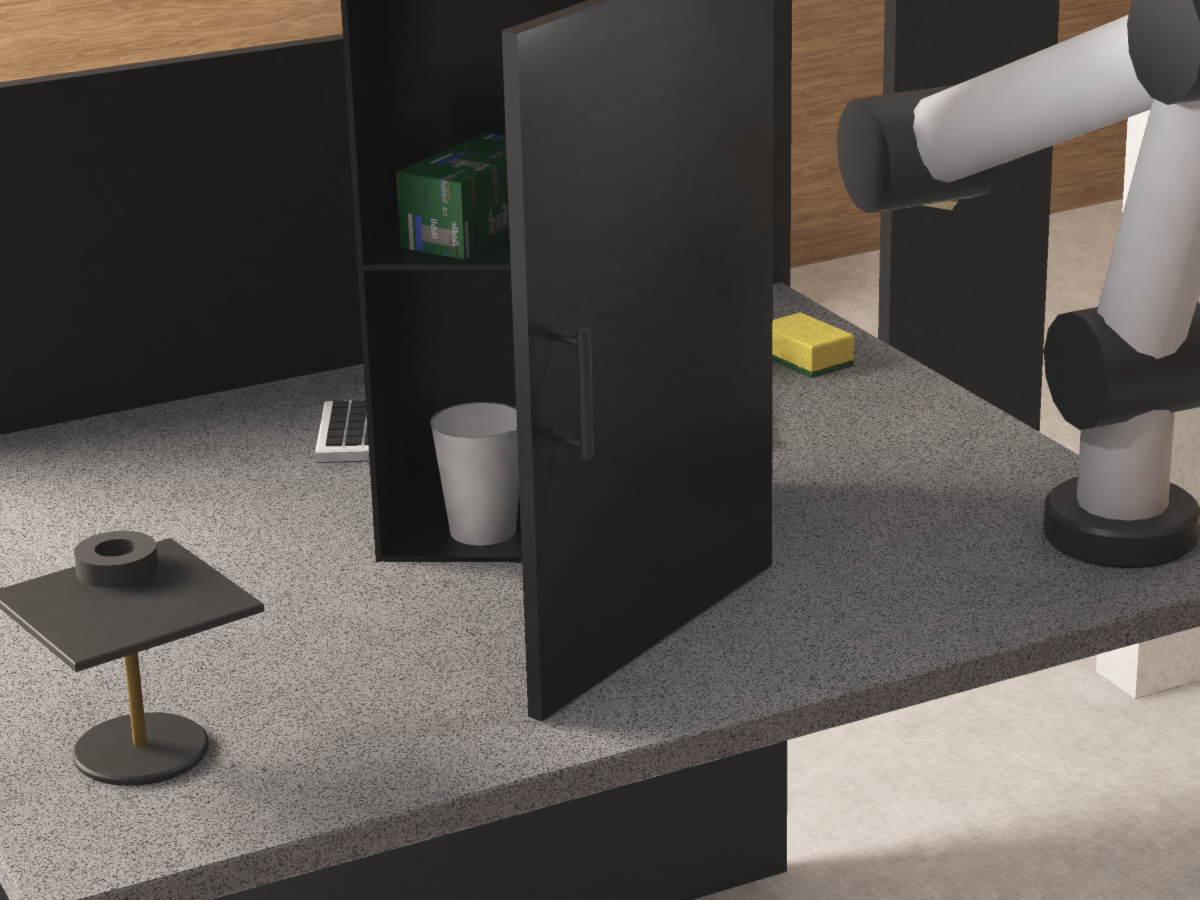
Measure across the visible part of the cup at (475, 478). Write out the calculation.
Physical size ~ 13.2 cm
Edge pixels: (473, 402), (478, 544)
Size in the image = sqrt((478 - 473)**2 + (544 - 402)**2) = 142 px
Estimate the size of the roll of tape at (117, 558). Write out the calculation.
Physical size ~ 6.2 cm
Edge pixels: (75, 563), (156, 554)
Size in the image = sqrt((156 - 75)**2 + (563 - 554)**2) = 81 px
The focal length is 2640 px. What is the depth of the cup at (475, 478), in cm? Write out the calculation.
Distance = focal length * physical size / size in the image = 2640 * 13.2 / 142 = 245.4 cm
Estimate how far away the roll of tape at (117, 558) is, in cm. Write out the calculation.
Distance = focal length * physical size / size in the image = 2640 * 6.2 / 81 = 202.1 cm
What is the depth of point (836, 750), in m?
3.63
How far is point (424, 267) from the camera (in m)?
2.26
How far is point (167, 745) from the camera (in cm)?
206.3
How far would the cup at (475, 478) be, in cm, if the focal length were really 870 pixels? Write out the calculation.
Distance = focal length * physical size / size in the image = 870 * 13.2 / 142 = 80.9 cm
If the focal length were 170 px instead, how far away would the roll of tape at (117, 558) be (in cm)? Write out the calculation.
Distance = focal length * physical size / size in the image = 170 * 6.2 / 81 = 13.0 cm
